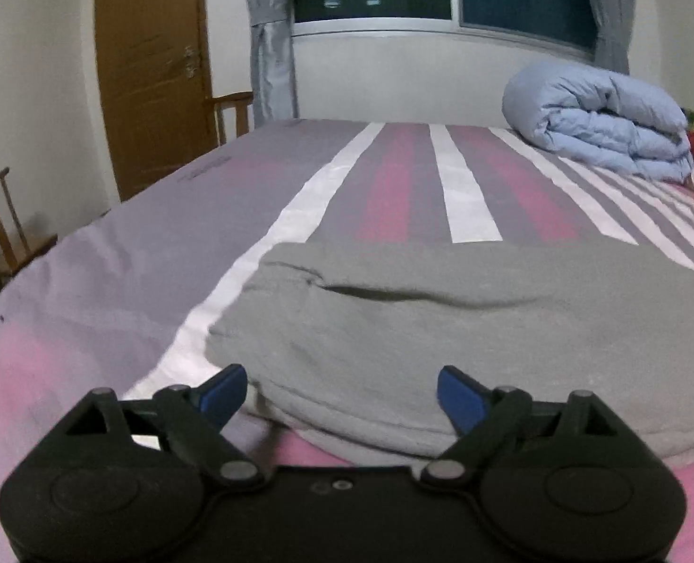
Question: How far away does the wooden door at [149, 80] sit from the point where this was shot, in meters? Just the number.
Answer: 1.473

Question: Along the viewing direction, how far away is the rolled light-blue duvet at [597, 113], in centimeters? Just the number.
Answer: 65.0

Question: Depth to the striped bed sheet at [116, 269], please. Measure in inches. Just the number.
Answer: 12.5

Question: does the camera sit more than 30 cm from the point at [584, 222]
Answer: yes

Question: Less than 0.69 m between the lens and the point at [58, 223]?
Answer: no

